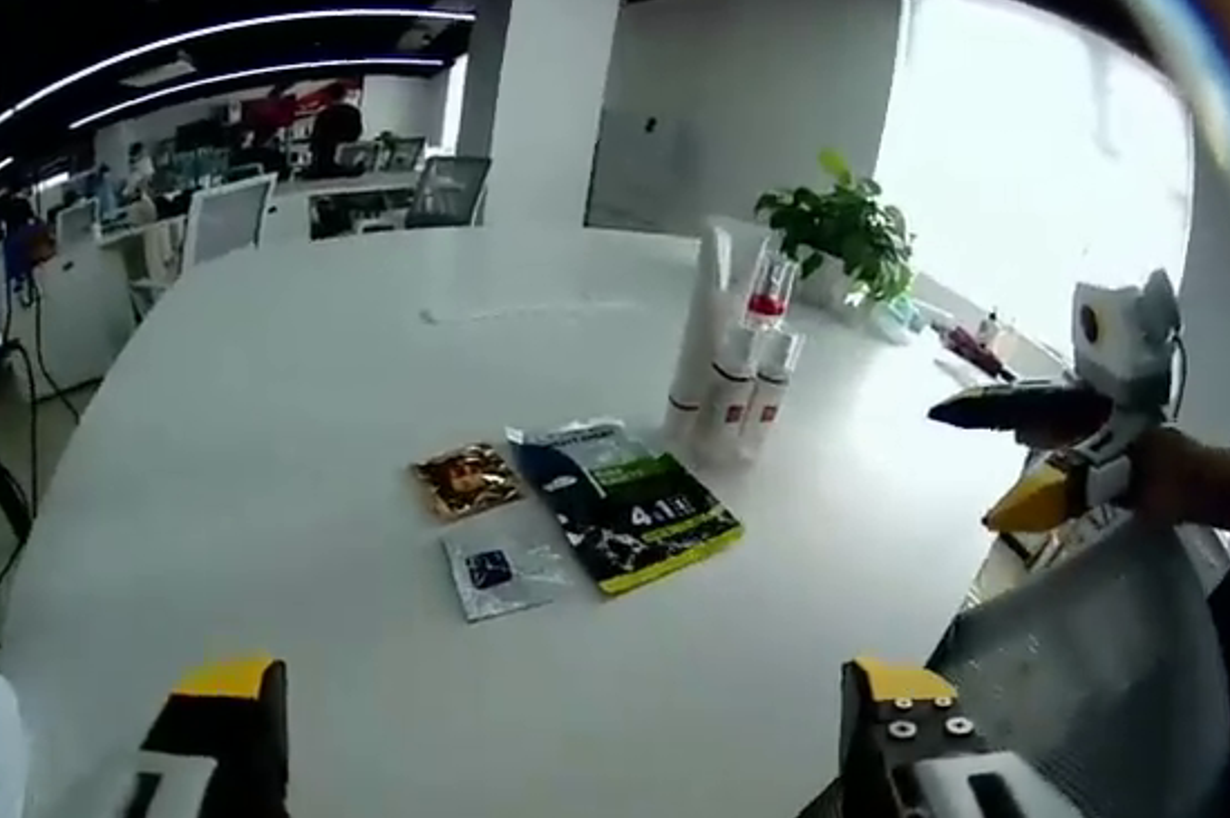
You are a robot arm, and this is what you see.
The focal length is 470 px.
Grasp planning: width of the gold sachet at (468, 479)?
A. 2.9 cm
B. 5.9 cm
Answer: B. 5.9 cm
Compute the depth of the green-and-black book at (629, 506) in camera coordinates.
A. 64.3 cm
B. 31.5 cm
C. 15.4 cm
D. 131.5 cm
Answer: B. 31.5 cm
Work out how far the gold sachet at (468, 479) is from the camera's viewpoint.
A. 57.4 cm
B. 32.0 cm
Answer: B. 32.0 cm
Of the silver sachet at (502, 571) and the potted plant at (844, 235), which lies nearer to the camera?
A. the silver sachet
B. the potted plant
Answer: A. the silver sachet
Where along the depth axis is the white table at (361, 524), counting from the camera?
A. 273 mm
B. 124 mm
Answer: A. 273 mm
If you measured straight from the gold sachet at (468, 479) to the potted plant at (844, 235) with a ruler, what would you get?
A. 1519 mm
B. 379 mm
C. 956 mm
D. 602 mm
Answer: C. 956 mm
